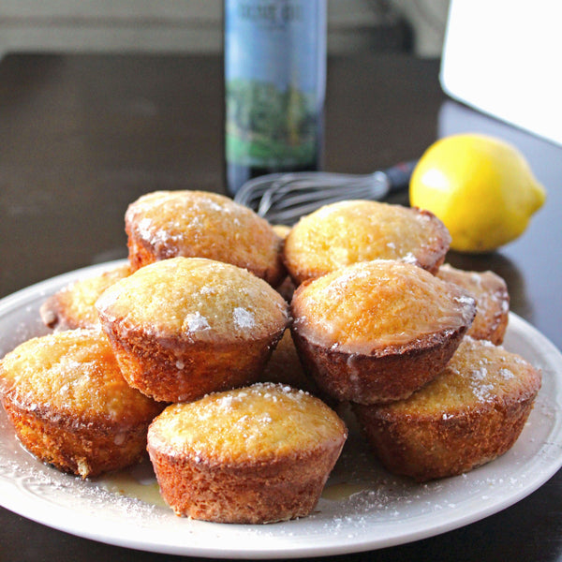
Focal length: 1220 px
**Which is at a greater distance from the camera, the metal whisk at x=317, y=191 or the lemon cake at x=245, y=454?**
The metal whisk

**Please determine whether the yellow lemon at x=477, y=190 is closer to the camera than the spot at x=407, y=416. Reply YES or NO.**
NO

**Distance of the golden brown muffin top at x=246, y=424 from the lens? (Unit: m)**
About 0.445 meters

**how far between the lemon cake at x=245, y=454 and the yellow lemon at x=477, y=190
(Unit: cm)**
About 28.0 centimeters

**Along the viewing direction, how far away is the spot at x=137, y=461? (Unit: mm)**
About 475 millimeters

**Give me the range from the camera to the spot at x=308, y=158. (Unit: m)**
About 0.729 meters

